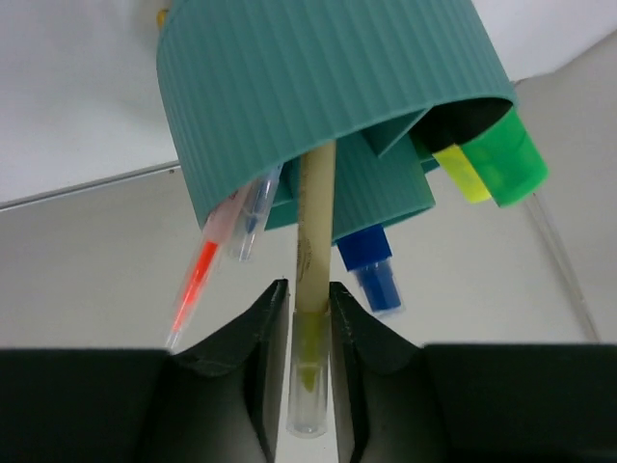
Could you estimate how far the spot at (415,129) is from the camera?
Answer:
0.168 m
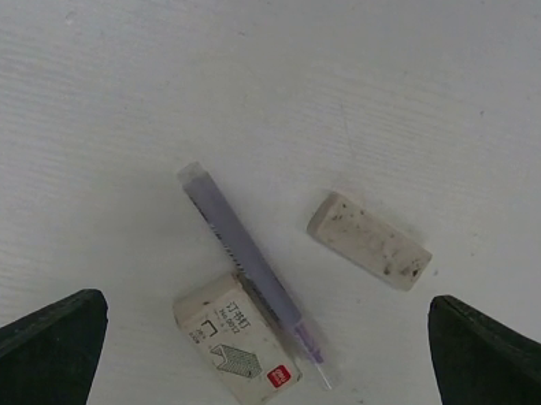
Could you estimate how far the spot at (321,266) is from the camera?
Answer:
0.232 m
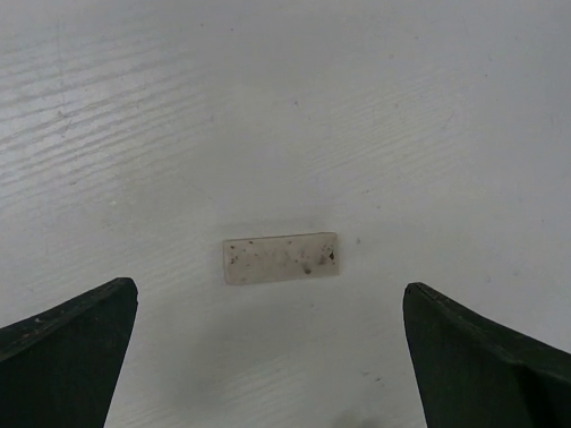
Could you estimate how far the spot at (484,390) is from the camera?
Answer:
0.088 m
